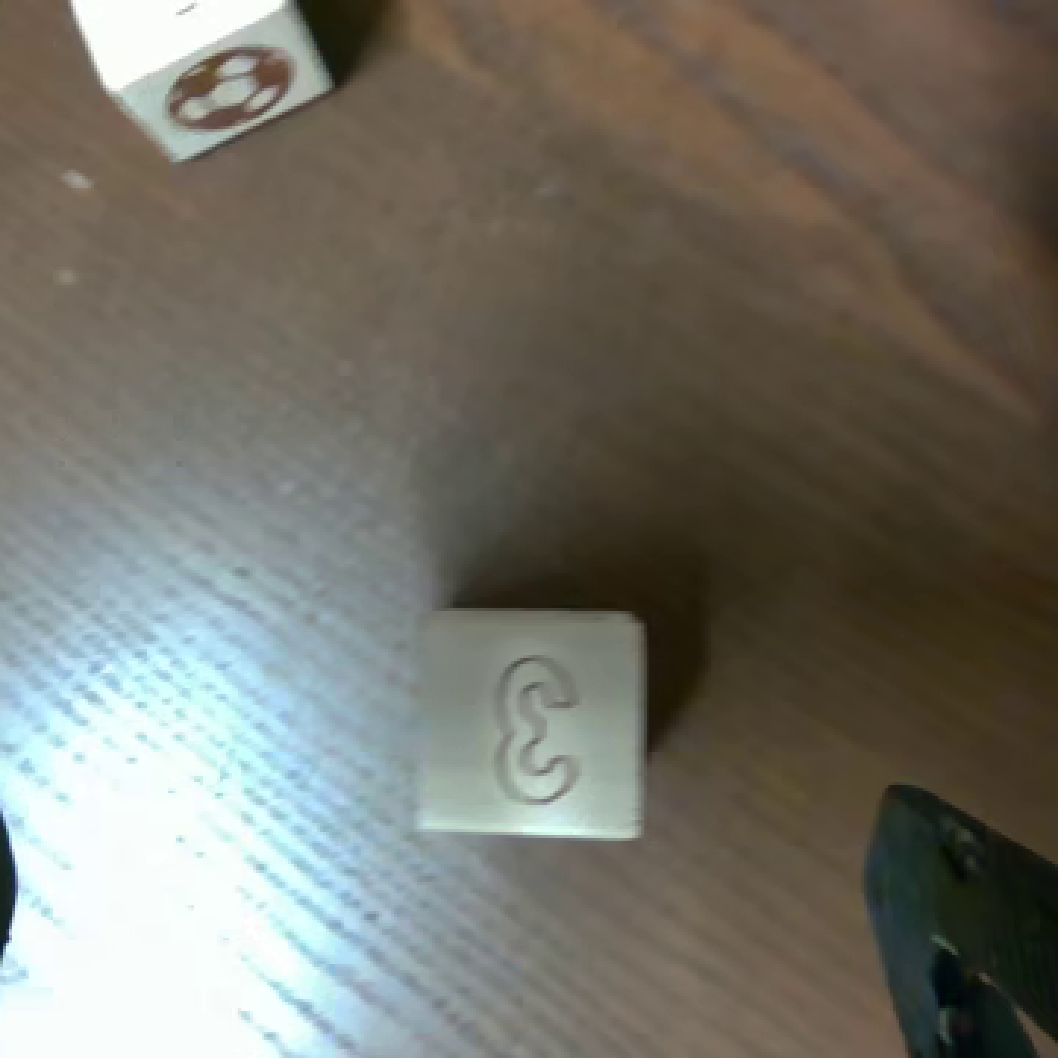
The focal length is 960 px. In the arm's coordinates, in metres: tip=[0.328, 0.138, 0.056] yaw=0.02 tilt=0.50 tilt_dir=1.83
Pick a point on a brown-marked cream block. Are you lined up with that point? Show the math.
Brown-marked cream block: at (530, 680)
Going straight down, the gripper lands at: (455, 789)
Gap right in the image ≈ 0.010 m
Gap up in the image ≈ 0.015 m
Image right, in the arm's axes = (cos(yaw), sin(yaw)) = (cos(0.02), sin(0.02)) = (1.000, 0.020)
Image up, in the arm's axes = (-sin(yaw), cos(yaw)) = (-0.020, 1.000)
Move = gap right × image right + gap up × image up = 0.010 × (1.000, 0.020) + 0.015 × (-0.020, 1.000) = (0.010, 0.015) m
Target = tip + move = (0.328, 0.138) + (0.010, 0.015) = (0.338, 0.153) m
Length of the move = √(0.010² + 0.015²) = 0.018 m
Lined up (within 0.02 m)? 0.018 < 0.02, so yes
